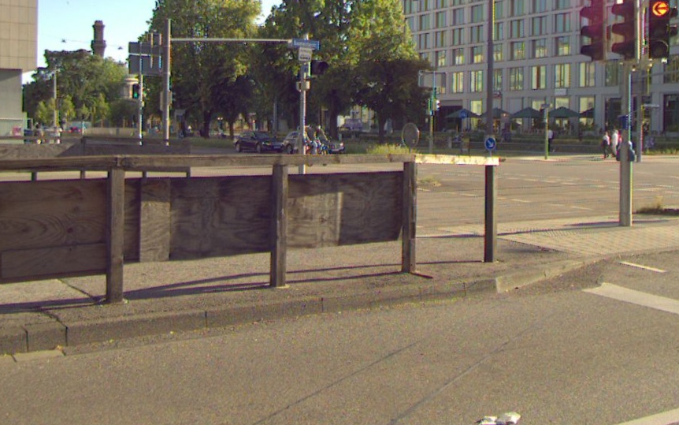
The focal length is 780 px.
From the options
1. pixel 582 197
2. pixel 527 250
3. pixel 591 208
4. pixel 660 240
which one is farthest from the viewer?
pixel 582 197

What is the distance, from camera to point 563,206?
14.3m

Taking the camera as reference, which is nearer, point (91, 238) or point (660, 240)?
point (91, 238)

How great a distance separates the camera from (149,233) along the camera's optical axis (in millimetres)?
5904

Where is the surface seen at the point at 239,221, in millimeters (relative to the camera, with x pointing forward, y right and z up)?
(6359, -827, -74)

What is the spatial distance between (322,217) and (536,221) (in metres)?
5.40

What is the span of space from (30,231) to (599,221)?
8.51m

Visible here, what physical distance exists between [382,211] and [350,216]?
0.43m

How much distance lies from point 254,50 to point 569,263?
63560 mm

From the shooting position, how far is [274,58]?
2723 inches

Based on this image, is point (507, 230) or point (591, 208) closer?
point (507, 230)

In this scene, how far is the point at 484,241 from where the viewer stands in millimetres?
8422

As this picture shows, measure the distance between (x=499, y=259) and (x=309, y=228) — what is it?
2.31m

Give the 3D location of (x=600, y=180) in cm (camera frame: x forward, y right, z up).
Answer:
(2106, 679, 85)

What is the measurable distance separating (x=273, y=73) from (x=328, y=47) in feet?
31.4

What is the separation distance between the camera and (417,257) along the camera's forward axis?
311 inches

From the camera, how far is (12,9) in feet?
120

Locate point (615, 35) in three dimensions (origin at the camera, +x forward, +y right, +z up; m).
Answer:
(12.02, 4.18, 2.60)

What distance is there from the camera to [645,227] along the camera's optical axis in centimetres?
1123

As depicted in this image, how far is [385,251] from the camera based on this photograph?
8.34 meters

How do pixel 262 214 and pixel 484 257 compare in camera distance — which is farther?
pixel 484 257

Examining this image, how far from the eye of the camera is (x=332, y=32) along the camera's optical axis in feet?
201

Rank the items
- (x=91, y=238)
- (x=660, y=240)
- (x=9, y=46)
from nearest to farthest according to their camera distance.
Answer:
1. (x=91, y=238)
2. (x=660, y=240)
3. (x=9, y=46)
